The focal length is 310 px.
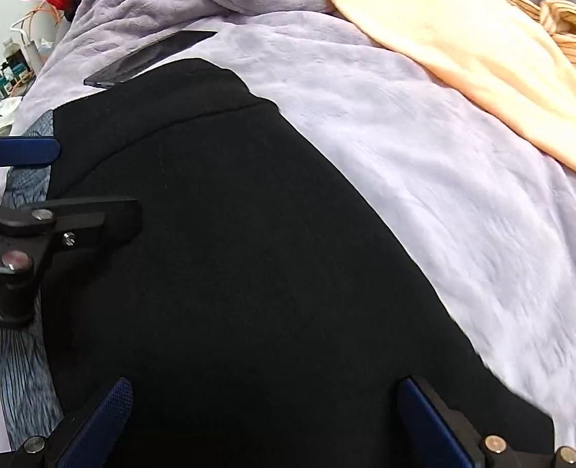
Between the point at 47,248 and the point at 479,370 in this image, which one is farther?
the point at 479,370

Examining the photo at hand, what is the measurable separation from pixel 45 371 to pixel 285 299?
10.7 cm

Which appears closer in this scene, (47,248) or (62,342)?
(47,248)

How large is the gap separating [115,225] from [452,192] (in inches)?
7.45

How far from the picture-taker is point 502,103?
0.251 metres

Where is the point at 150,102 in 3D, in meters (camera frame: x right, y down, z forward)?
(-0.084, -0.088, 0.176)

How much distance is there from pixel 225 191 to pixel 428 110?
7.82 inches

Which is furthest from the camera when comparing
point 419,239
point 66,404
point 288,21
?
point 288,21

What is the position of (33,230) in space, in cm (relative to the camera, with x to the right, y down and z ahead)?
(-7.4, -0.4, 7.1)

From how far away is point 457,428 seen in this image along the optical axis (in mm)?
67

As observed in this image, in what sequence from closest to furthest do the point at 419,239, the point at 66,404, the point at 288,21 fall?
the point at 66,404 → the point at 419,239 → the point at 288,21

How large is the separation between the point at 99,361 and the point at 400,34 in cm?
42.5

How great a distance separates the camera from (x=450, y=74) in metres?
0.270

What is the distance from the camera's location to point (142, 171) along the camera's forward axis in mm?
144

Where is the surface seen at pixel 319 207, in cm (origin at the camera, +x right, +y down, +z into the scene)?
(1.4, -1.2, 13.9)

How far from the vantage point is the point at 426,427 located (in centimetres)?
7.6

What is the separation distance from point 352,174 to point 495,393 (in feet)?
0.457

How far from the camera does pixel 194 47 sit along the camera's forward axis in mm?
282

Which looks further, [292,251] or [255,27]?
[255,27]

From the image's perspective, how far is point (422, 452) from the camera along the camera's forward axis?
7.4cm

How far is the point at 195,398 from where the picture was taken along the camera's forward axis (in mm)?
94

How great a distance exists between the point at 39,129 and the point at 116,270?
15.1cm

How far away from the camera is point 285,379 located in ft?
0.328
